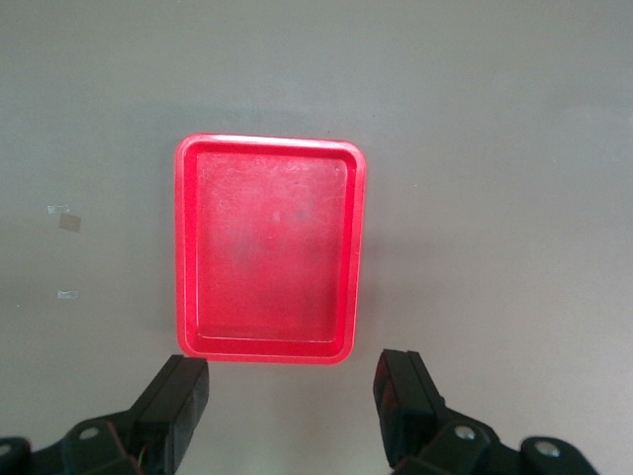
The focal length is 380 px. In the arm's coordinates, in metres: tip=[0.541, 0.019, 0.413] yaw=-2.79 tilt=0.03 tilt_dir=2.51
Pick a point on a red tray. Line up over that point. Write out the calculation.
Red tray: pixel (269, 208)
Spot straight below the gripper: (303, 238)
Gap right in the picture: about -0.050 m
Gap up in the picture: about 0.047 m
Picture right, in the arm's axes = (cos(yaw), sin(yaw)) = (cos(-2.79), sin(-2.79)) = (-0.939, -0.344)
Picture up, in the arm's axes = (-sin(yaw), cos(yaw)) = (0.344, -0.939)
Move = gap right * picture right + gap up * picture up = -0.050 * (-0.939, -0.344) + 0.047 * (0.344, -0.939) = (0.063, -0.027) m
New position = tip + move = (0.541, 0.019) + (0.063, -0.027) = (0.604, -0.008) m
Distance to move = sqrt(0.063^2 + (-0.027)^2) = 0.069 m
Already lined up (within 0.02 m)? 0.069 >= 0.02, so no
